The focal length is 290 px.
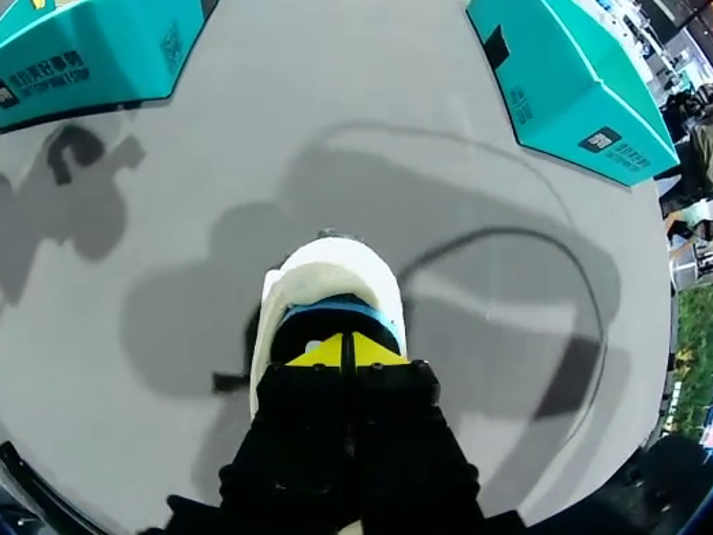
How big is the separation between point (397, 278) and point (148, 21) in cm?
30.3

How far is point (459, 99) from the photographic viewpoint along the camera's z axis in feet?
0.925

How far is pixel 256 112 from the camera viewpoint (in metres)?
0.227

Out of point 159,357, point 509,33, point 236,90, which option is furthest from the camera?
point 509,33

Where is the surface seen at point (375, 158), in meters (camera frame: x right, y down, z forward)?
(0.018, -0.098, 0.247)

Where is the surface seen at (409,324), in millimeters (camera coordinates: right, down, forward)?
(44, 48, 235)

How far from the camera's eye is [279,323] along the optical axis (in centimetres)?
12.5

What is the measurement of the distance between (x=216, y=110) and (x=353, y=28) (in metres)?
0.201

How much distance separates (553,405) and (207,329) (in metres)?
0.375

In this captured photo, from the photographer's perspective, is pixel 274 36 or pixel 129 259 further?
pixel 274 36

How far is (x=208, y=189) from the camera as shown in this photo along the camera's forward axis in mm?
210

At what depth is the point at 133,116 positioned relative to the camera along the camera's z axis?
19.6 cm

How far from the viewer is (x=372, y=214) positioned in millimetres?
239

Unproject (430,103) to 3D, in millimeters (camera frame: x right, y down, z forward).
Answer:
(82, -175, 271)

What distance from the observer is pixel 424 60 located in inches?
11.04

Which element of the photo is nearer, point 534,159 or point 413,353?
point 413,353

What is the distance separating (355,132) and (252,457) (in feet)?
0.841

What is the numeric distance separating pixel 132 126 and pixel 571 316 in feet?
1.734

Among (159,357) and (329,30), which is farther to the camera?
(329,30)

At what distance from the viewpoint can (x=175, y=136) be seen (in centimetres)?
20.7

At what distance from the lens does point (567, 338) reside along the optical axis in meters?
0.277

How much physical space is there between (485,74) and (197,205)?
38.4cm

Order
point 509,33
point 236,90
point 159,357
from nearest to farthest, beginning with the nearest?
point 159,357
point 236,90
point 509,33
